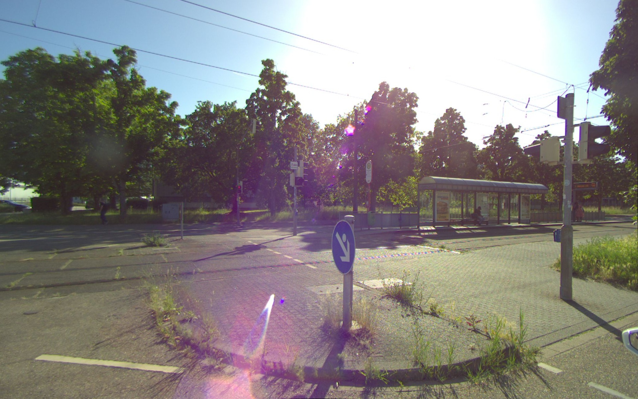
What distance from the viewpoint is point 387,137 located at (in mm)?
32982

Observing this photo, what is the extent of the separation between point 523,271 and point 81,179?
30.9 metres

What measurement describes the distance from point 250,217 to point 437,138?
2564cm

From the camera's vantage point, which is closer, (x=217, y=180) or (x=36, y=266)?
(x=36, y=266)

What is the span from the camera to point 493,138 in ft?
164

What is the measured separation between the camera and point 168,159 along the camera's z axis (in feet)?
111

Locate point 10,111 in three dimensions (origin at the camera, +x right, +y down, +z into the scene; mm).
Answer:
(-21555, -6041, 22689)

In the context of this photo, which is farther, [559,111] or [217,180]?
[217,180]

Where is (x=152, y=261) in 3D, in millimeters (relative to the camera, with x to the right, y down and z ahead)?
(-4057, 1359, 7828)

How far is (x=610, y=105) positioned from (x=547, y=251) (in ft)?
14.2

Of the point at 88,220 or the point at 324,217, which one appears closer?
the point at 88,220

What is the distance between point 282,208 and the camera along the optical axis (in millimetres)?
35120

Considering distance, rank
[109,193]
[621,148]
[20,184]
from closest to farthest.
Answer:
[621,148] → [20,184] → [109,193]

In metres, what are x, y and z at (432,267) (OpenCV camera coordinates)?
(2.52, 1.44, 7.44)

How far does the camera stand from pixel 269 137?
26891 millimetres

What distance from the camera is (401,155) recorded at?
3345cm

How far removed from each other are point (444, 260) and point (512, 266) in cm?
147

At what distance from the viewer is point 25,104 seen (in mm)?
22535

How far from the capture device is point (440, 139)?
39453mm

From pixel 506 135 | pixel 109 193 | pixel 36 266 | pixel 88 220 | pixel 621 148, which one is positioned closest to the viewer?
pixel 36 266

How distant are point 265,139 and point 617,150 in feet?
72.1

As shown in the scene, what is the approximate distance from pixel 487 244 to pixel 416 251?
3.45 meters

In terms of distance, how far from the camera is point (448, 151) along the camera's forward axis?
38839mm
